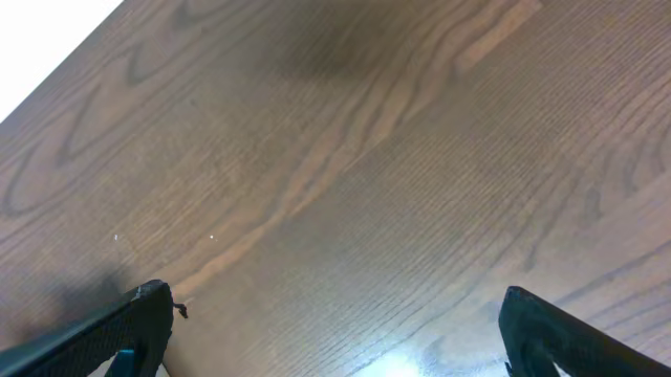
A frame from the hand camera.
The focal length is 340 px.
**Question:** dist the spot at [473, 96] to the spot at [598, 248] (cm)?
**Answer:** 17 centimetres

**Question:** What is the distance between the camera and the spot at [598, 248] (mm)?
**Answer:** 295 millimetres

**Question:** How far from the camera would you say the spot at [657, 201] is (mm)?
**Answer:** 289 millimetres

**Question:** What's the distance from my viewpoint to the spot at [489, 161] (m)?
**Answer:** 0.32 metres

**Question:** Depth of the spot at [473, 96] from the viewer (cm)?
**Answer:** 33 centimetres

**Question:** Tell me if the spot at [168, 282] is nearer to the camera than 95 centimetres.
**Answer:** yes

